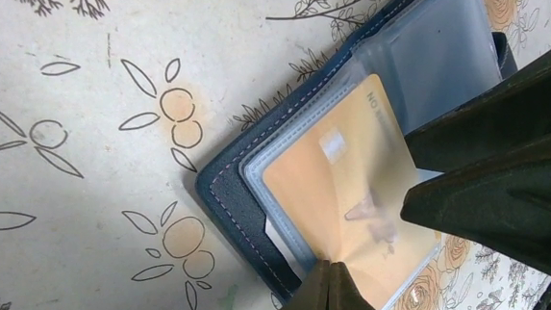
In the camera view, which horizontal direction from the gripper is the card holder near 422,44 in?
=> Right.
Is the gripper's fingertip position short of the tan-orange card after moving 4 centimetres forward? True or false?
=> False.
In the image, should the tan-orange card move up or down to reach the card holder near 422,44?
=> Up.
